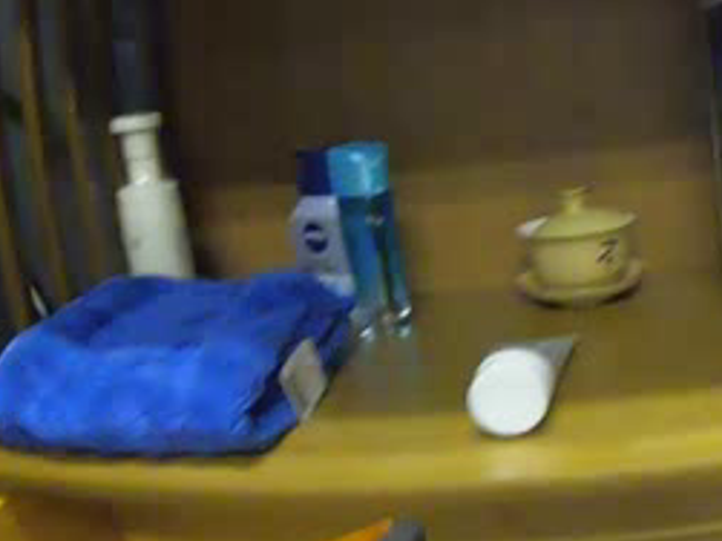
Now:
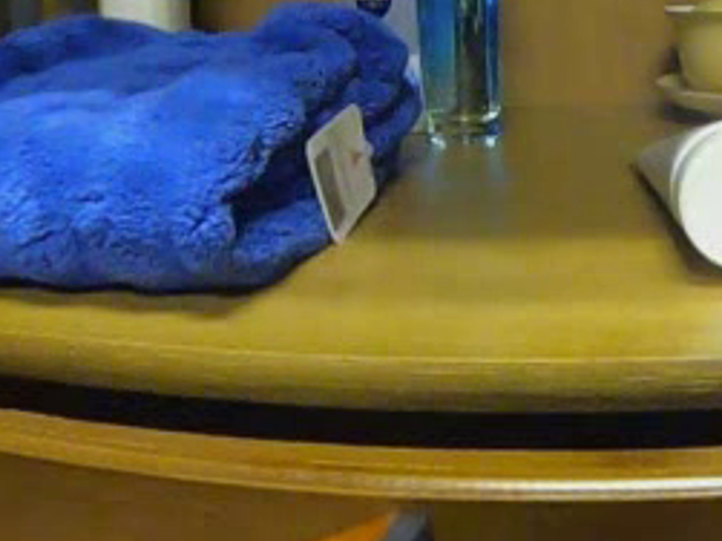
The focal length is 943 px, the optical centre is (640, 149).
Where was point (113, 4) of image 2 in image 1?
[140, 256]
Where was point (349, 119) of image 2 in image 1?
[304, 348]
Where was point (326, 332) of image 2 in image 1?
[303, 473]
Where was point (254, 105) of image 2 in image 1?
[251, 358]
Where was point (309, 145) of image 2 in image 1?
[282, 371]
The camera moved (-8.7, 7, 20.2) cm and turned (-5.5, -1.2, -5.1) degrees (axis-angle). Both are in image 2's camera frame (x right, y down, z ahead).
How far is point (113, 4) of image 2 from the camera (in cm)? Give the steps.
Same point in image 1: (140, 256)
Lens distortion: too large to triangulate
Depth ~ 39.4 cm
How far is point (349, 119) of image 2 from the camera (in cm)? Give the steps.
Same point in image 1: (304, 348)
Lens distortion: too large to triangulate
Depth ~ 29.1 cm
